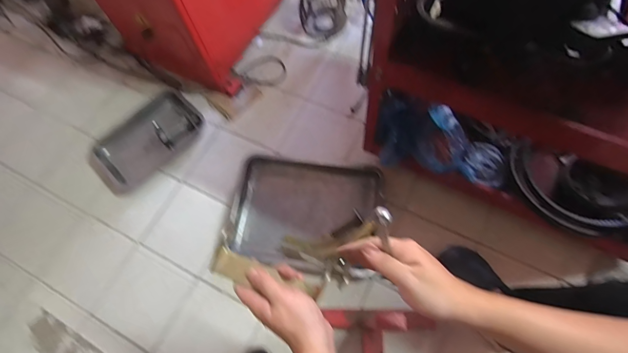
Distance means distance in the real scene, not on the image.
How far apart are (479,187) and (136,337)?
0.904 meters

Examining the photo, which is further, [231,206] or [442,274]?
[231,206]

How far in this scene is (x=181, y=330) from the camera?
2.773ft

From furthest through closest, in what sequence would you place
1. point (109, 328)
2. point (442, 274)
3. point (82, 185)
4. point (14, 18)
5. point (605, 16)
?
point (14, 18) → point (82, 185) → point (109, 328) → point (605, 16) → point (442, 274)

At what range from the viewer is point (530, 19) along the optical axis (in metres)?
0.524

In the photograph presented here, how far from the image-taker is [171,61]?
1.017 metres

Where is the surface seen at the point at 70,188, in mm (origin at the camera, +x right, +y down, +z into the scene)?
(-699, 33, 983)

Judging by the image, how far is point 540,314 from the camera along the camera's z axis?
314mm

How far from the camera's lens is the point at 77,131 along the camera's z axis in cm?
105.3

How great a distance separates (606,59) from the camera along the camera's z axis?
1.783ft

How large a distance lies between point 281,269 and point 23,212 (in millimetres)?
946

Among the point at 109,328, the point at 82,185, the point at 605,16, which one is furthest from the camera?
the point at 82,185

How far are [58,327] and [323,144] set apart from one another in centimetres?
81.5

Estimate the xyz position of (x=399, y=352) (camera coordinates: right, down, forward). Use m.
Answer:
(0.198, 0.407, 0.791)

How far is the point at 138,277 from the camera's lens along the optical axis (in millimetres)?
892

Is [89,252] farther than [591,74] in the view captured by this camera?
Yes

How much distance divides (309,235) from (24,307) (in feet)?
2.439

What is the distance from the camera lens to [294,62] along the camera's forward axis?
1.102 meters

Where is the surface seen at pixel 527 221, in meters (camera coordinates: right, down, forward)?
(0.519, 0.109, 0.834)

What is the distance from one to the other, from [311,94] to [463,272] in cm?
64.4

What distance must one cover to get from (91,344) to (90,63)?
85.7cm

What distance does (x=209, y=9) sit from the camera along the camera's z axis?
1.093 metres

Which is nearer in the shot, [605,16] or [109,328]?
[605,16]
